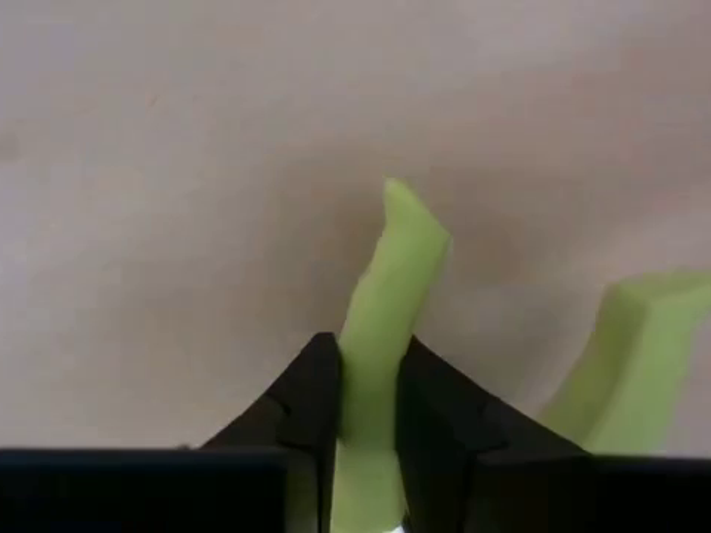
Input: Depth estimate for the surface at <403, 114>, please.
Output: 10.8 centimetres.
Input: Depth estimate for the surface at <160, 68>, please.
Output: 10.4 centimetres.
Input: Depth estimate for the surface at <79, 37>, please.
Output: 10.2 centimetres.
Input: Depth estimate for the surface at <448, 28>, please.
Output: 10.7 centimetres.
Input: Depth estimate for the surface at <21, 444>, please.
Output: 11.3 centimetres.
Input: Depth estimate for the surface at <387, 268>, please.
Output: 10.2 centimetres.
